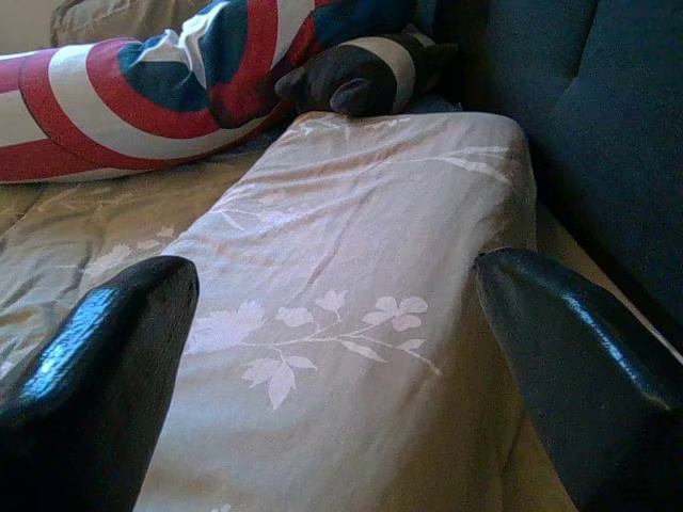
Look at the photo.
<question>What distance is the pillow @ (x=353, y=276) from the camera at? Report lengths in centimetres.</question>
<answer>34.9 centimetres.</answer>
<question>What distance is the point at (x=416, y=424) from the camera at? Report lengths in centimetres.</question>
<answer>25.0 centimetres.</answer>
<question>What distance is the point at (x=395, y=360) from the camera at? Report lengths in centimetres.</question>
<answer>27.7 centimetres.</answer>
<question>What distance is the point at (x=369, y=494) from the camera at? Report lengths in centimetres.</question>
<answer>21.9 centimetres.</answer>
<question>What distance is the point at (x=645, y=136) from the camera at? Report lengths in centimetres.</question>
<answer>40.0 centimetres.</answer>
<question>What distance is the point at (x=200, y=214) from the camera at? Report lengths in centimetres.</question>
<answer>64.8 centimetres.</answer>
